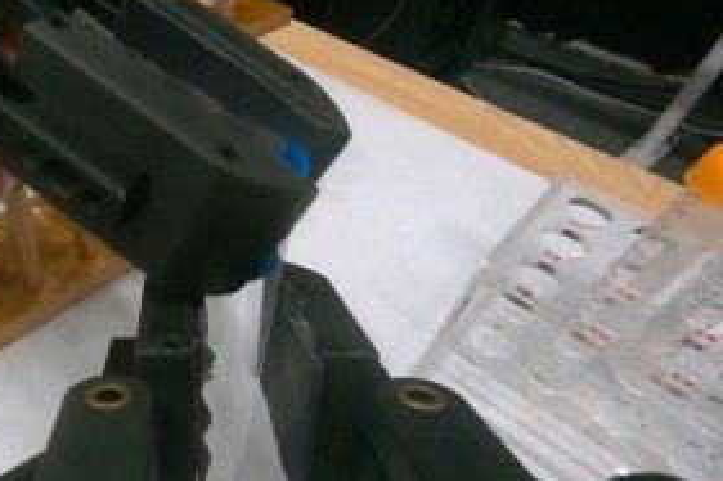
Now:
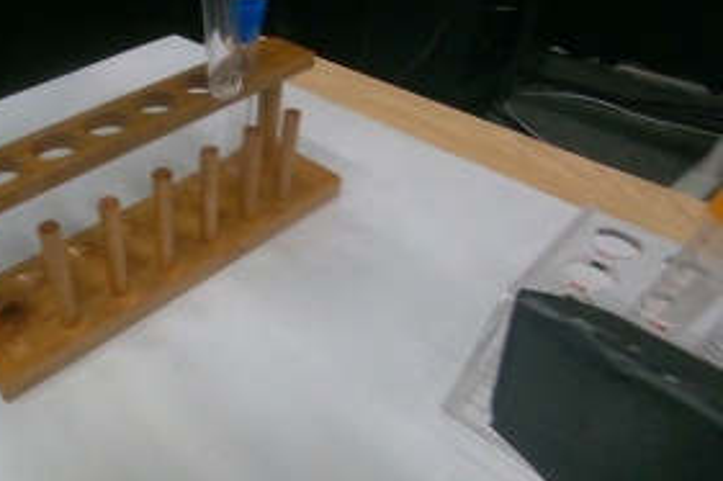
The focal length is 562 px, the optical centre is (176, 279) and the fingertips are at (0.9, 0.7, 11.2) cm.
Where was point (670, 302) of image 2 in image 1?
[638, 271]
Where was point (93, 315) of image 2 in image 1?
[59, 278]
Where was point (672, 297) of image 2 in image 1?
[640, 267]
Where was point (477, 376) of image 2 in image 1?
[448, 343]
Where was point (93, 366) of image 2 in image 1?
[60, 331]
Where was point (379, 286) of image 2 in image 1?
[350, 253]
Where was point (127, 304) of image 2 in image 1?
[95, 268]
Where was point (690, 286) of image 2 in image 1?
[657, 257]
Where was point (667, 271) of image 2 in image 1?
[638, 241]
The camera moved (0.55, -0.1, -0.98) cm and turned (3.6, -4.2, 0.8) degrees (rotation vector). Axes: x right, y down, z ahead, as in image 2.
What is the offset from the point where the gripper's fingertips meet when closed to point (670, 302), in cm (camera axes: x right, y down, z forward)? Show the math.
Same point in image 1: (638, 271)
Lens distortion: small
Corrected for the turn = (638, 271) rotated by (-3.6, 4.2, -0.8) degrees = (712, 300)
Disparity in x = 712 - 670 = 42 px
Pixels from centre = 712 - 176 = 536 px
Depth = (focal length * move right - pixels from centre * move ahead) / disparity = (562 * 0.55 - 536 * (-0.98)) / 42 = (309.1 - (-525.28)) / 42 = 834.38 / 42 = 19.9 cm
Right of the camera ~ 17.7 cm
Down from the camera ~ 0.8 cm
From the fingertips = (right, down, depth) - fingertips = (17.7, 0.8, 19.9) - (0.9, 0.7, 11.2) = (16.8, 0.1, 8.7) cm
Between the fingers? no
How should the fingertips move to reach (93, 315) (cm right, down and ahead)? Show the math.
Same point in image 1: (59, 278)
Lens distortion: small
Corrected for the turn = (59, 278) rotated by (-3.6, 4.2, -0.8) degrees = (101, 314)
Disparity in x = 101 - 93 = 8 px, too small to triangulate
Depth by eye ~ 27.9 cm
Right of the camera = (x - centre x) * depth / focal length = (93 - 176) * 27.9 / 562 = -4.1 cm
Down from the camera = (y - centre y) * depth / focal length = (315 - 279) * 27.9 / 562 = 1.8 cm
From the fingertips = (right, down, depth) - fingertips = (-4.1, 1.8, 27.9) - (0.9, 0.7, 11.2) = (-5.0, 1.1, 16.7) cm
Between the fingers? no
